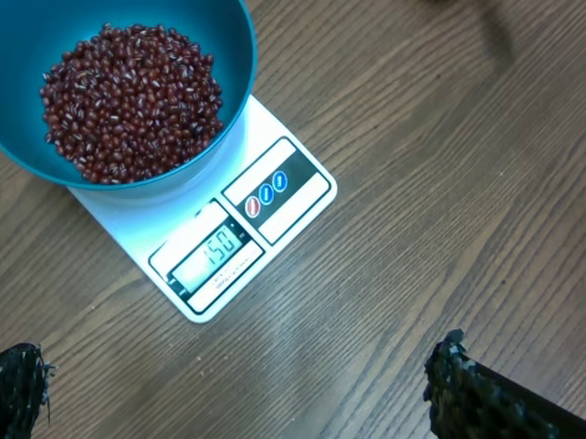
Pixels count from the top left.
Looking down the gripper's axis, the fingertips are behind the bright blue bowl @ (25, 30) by 222 mm.
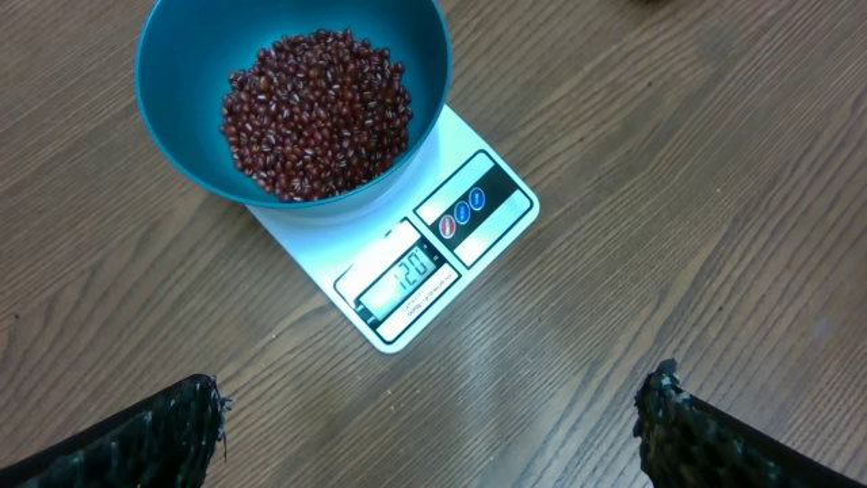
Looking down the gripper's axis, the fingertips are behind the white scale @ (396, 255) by 193 mm.
